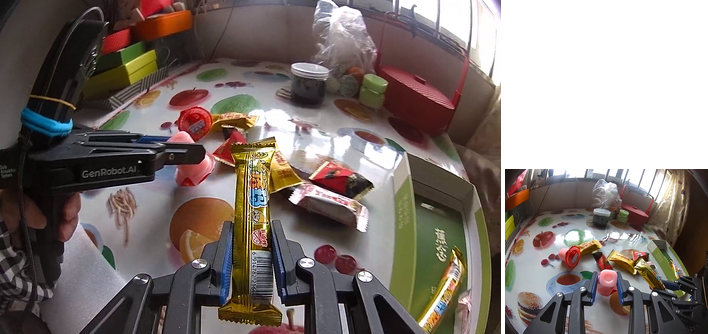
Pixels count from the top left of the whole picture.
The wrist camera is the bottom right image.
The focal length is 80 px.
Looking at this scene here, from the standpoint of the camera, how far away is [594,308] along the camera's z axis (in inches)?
4.65

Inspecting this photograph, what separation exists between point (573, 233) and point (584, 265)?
0.130 meters

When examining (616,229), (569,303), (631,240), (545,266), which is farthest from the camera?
(616,229)

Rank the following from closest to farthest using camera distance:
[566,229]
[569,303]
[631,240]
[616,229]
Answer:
[569,303], [566,229], [631,240], [616,229]

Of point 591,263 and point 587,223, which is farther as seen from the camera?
point 587,223

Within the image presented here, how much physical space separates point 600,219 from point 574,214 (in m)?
0.171

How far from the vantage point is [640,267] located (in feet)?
0.428

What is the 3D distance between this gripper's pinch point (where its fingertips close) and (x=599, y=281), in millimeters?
31

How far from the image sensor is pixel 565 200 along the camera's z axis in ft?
1.214

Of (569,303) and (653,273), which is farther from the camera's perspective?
(653,273)

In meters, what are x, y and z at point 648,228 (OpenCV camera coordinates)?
(0.290, -0.174, 0.450)

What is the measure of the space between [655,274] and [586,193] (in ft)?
1.835

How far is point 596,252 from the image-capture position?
0.176 meters

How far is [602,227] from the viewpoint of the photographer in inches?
11.99

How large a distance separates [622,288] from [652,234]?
448 millimetres

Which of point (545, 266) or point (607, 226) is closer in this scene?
point (545, 266)

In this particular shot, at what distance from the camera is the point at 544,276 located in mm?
129

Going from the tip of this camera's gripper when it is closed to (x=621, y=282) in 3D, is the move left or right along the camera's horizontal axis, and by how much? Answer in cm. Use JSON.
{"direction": "right", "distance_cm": 1.9}

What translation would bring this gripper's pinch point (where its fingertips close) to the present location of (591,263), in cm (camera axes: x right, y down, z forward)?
(-3.3, -1.4, 5.4)

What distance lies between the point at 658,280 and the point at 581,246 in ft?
0.606

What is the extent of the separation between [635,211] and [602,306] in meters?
0.466

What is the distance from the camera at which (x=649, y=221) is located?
0.660 m

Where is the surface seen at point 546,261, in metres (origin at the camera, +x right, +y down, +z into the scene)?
(-0.150, 0.018, 0.153)

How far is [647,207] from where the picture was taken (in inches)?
22.77

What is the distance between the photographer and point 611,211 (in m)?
0.357

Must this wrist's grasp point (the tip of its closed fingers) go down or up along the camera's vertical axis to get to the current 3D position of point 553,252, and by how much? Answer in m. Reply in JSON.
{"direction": "up", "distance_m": 0.039}

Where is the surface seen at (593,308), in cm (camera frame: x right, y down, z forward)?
(-2.3, 10.0, 11.7)
